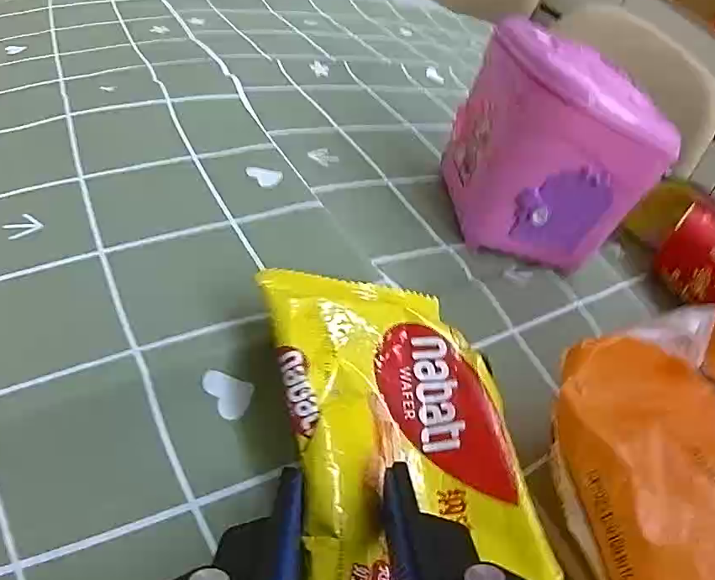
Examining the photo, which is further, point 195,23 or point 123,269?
point 195,23

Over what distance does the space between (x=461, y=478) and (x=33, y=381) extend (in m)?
0.118

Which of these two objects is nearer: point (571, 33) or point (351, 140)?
point (351, 140)

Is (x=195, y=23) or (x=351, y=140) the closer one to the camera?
(x=351, y=140)

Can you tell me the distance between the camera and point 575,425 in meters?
0.125

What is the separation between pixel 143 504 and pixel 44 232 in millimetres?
105

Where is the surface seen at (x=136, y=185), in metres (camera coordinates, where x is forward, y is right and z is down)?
(0.186, -0.085, -0.043)

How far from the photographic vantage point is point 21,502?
0.099m

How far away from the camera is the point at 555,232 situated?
0.213m

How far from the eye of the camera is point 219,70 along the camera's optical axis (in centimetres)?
27.1

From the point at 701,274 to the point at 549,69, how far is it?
0.155 meters

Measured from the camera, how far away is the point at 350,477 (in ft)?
0.367

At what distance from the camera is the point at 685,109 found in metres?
0.756

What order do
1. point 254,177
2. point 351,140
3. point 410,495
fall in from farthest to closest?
1. point 351,140
2. point 254,177
3. point 410,495

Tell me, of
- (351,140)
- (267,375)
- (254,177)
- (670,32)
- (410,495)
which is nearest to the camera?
(410,495)

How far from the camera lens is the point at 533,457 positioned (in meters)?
0.158

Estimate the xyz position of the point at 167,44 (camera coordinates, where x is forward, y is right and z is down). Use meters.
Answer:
(0.283, -0.116, -0.159)

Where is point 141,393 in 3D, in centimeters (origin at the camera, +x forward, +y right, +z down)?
(13.1, -5.9, 2.7)

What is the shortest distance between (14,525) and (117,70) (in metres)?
0.241

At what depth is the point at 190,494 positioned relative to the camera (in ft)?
0.381

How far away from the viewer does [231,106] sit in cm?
24.6

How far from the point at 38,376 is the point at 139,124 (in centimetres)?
13.7

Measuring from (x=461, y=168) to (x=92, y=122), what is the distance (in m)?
0.170
